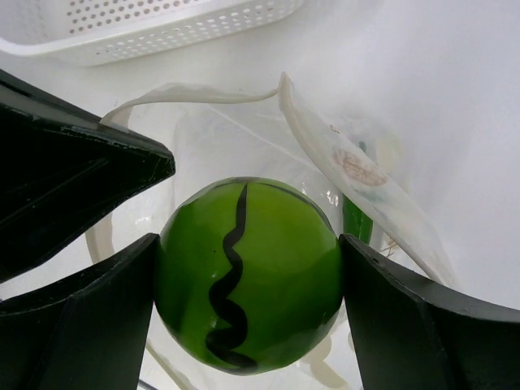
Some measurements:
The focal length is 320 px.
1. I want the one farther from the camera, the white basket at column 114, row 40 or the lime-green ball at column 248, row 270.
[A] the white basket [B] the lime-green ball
[A] the white basket
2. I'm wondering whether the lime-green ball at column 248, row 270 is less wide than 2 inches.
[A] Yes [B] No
[B] No
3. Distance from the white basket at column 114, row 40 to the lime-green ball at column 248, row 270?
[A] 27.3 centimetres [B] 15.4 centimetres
[A] 27.3 centimetres
